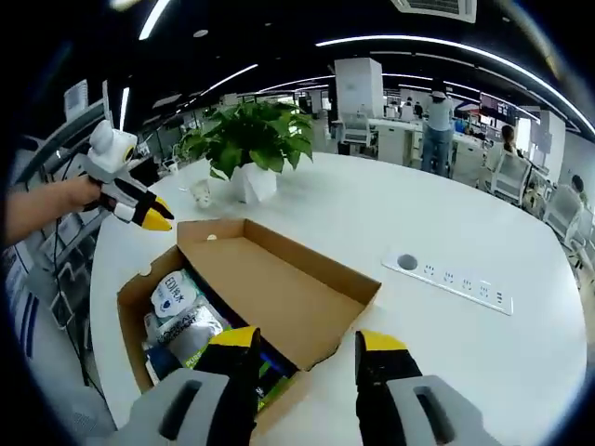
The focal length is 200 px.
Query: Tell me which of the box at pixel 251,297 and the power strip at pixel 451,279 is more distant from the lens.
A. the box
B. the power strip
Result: B
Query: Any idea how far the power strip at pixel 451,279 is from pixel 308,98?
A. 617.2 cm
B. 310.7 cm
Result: A
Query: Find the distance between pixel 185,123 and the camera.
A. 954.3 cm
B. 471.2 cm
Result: B
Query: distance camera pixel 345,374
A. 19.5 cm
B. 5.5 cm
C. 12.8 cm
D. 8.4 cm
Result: A
